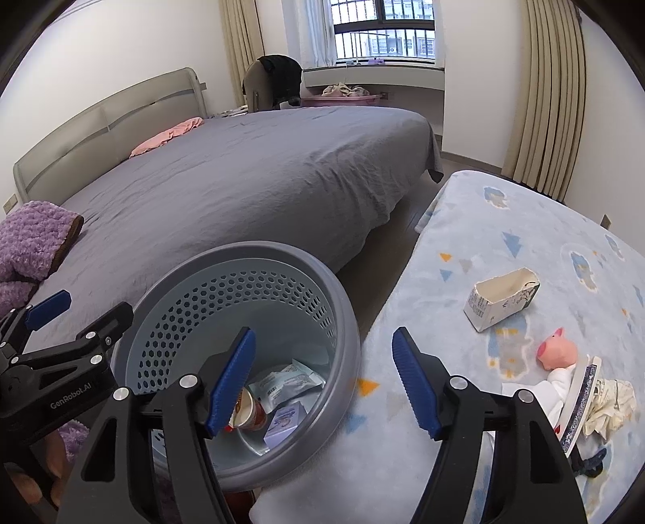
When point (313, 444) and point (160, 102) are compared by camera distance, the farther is point (160, 102).
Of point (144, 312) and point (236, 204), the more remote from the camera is point (236, 204).
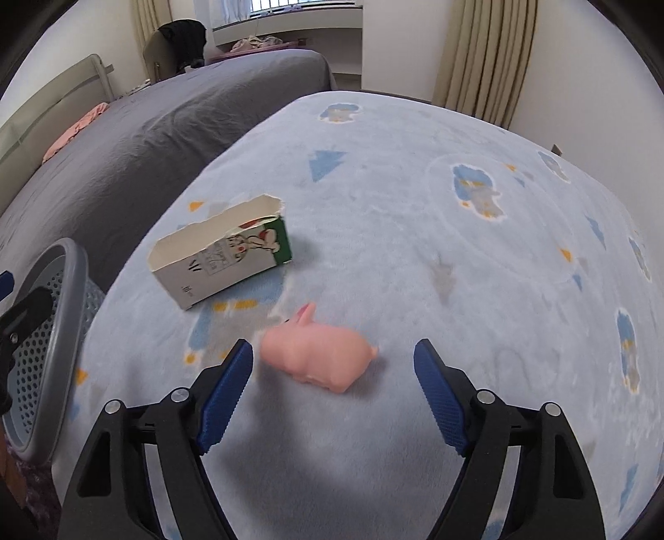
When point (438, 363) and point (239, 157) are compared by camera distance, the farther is point (239, 157).
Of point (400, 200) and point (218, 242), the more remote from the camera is point (400, 200).
